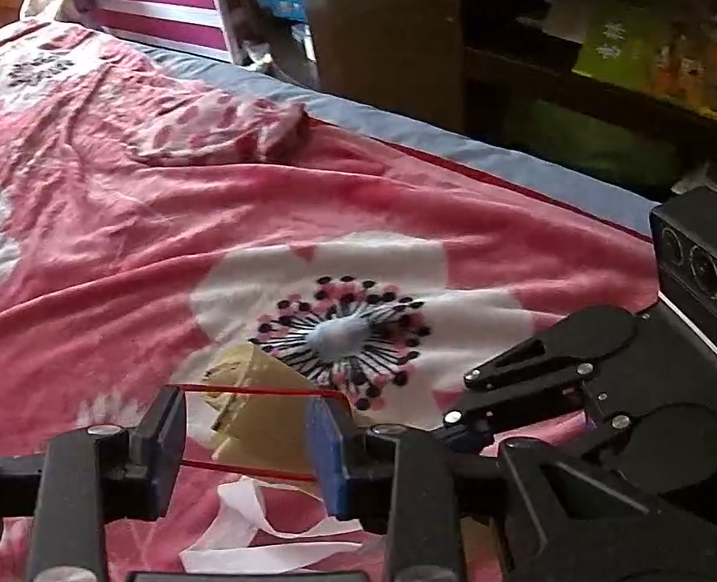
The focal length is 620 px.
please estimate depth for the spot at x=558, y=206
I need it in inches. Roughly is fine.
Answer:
Its depth is about 20 in.
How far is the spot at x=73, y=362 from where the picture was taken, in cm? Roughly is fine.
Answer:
43 cm or so.
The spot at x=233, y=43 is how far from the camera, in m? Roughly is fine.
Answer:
The spot at x=233, y=43 sits about 1.73 m away.
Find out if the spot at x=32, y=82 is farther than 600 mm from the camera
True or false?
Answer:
True.
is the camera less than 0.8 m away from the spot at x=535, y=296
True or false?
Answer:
True.
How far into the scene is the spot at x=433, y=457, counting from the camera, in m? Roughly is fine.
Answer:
I'd say 0.10 m.
